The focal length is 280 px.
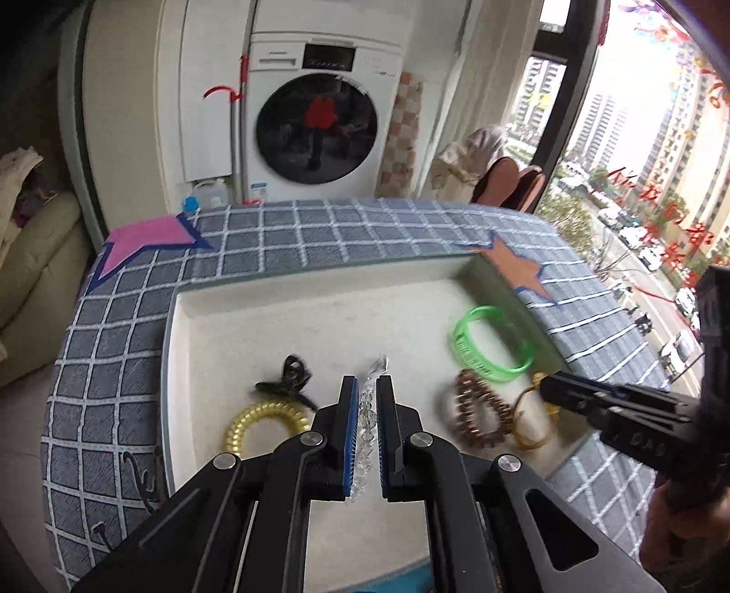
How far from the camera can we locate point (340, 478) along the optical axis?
0.068 meters

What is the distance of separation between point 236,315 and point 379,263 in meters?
0.127

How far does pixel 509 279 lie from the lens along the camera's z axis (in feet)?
1.029

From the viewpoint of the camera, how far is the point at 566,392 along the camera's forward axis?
14.0cm

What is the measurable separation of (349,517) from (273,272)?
0.180 meters

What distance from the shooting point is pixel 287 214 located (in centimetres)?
31.9

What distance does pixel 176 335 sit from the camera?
0.540 ft

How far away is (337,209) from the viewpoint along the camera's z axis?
0.345 m

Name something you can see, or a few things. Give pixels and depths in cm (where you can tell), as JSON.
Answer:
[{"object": "clear crystal bead bracelet", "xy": [367, 420]}, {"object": "white tray", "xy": [319, 315], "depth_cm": 22.5}, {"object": "washing machine", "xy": [319, 114], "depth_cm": 86.9}, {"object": "pink star", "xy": [146, 238], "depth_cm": 25.7}, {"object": "black clip", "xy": [286, 383], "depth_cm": 16.2}, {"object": "sofa", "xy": [31, 273]}]

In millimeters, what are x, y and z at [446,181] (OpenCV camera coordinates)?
(283, -474, 917)

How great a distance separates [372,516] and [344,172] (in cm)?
121.7

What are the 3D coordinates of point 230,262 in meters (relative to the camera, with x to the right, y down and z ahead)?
(-0.136, -0.049, 0.253)

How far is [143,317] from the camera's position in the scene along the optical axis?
192mm

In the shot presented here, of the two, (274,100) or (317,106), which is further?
(317,106)

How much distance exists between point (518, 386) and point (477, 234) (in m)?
0.241

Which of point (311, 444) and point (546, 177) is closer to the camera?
point (311, 444)

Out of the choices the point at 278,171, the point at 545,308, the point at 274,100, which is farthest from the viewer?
the point at 278,171

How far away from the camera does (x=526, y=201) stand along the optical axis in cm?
78.8
